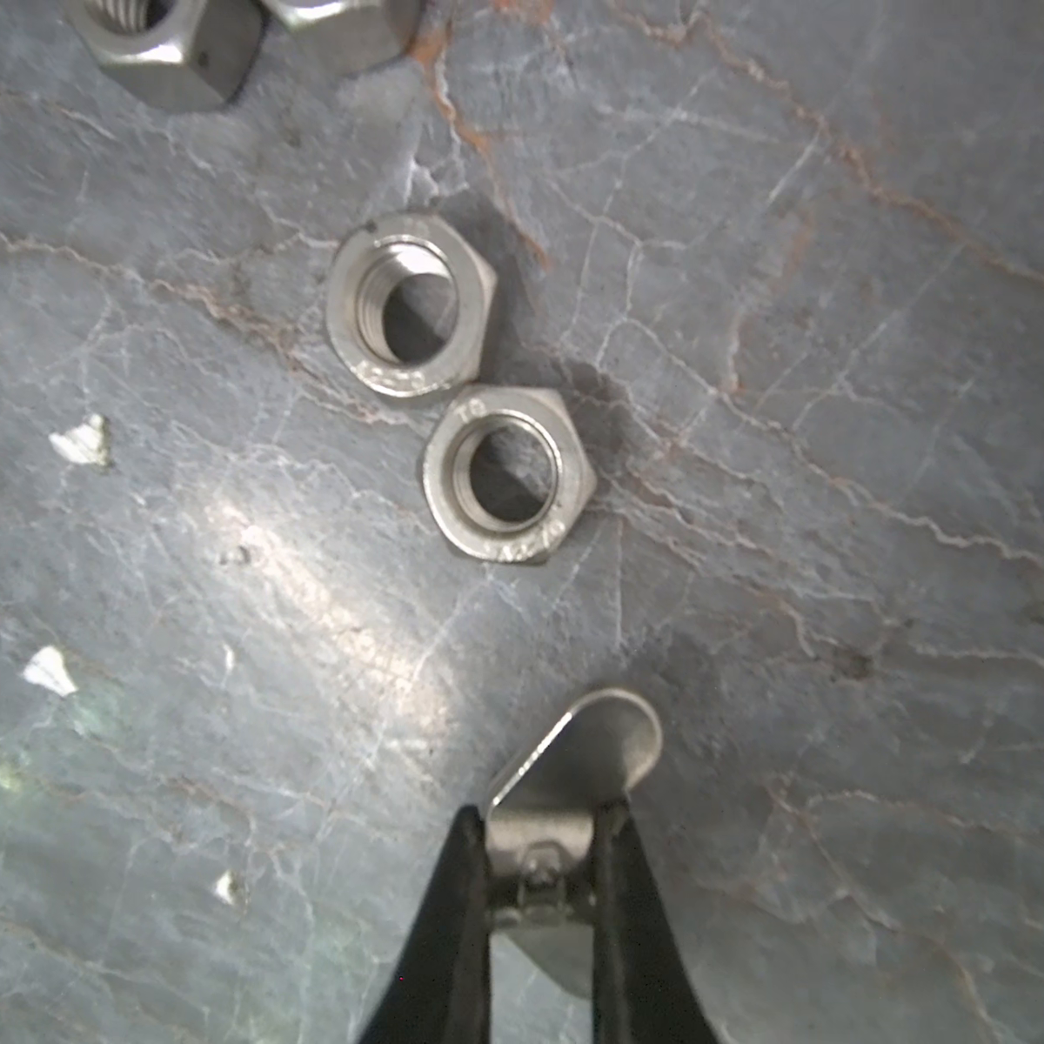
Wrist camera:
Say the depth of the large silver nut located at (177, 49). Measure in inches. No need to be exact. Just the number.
3

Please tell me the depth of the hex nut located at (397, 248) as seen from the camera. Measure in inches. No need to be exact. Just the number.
3

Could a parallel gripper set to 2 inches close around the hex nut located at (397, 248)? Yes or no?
Yes

